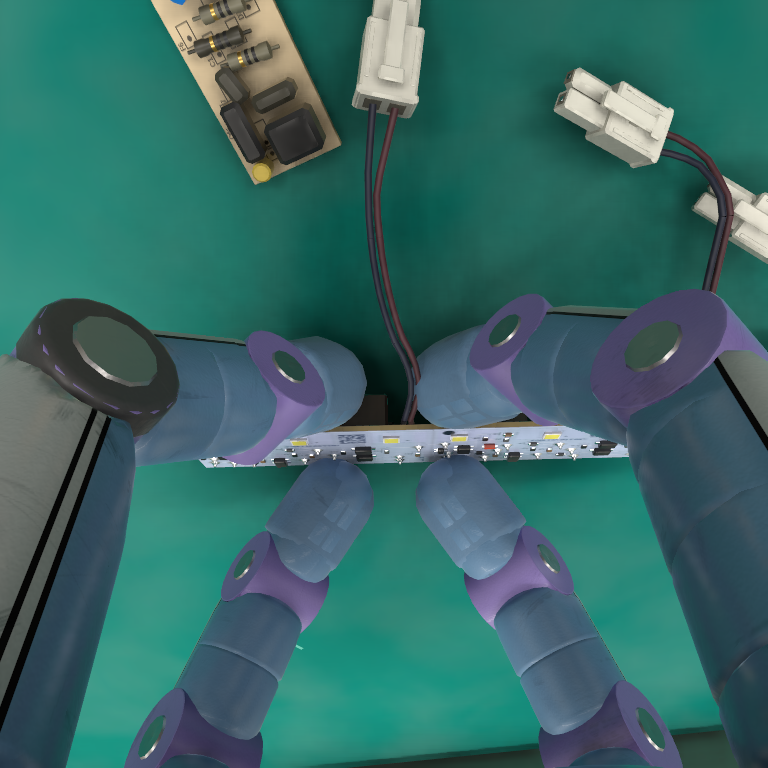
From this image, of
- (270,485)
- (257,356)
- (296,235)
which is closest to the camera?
(257,356)

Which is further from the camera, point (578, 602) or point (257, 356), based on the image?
point (578, 602)

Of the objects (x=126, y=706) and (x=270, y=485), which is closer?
(x=270, y=485)

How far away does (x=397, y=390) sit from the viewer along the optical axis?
0.581ft

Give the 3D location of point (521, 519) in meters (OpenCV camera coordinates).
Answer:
(0.035, 0.034, 0.167)

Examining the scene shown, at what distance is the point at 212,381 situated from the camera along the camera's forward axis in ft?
0.354

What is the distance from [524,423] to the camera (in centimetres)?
15.7

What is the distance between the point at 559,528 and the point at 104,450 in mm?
162

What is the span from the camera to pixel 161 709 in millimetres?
147

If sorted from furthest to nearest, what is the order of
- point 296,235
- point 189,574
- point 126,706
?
point 126,706 → point 189,574 → point 296,235

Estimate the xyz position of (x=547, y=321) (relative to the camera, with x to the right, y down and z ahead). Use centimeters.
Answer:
(3.0, -1.1, 12.1)

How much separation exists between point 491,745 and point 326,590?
0.164 metres

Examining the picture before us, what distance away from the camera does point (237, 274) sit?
157mm

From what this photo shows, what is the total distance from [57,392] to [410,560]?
153mm

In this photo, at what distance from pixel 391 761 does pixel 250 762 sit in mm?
168

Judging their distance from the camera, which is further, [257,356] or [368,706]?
[368,706]

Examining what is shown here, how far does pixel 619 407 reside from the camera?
0.299 feet

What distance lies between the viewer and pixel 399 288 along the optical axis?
0.160 metres

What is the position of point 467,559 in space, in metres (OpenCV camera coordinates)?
(0.021, 0.044, 0.164)

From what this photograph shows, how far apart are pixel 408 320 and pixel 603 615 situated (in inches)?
5.49

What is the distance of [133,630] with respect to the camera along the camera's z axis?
229mm

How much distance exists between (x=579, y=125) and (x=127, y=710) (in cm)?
25.8

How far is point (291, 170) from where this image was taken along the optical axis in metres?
0.144
